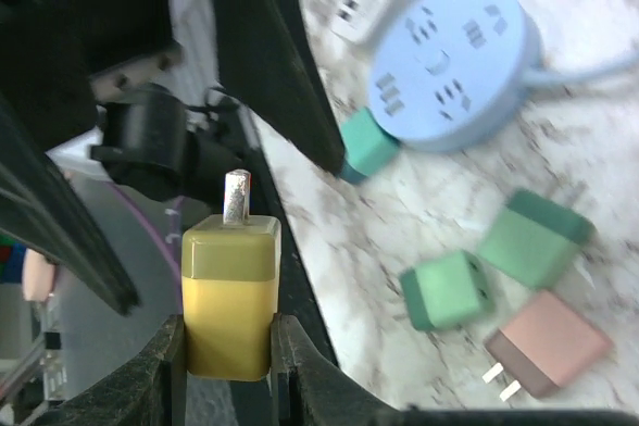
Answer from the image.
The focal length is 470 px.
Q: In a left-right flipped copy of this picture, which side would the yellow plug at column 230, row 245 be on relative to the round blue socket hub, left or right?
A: Right.
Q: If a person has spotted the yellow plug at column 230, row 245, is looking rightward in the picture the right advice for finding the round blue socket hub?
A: Yes.
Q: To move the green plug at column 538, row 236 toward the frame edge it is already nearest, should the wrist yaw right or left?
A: Left.
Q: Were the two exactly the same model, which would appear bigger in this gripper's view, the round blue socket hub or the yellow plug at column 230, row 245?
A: The yellow plug.
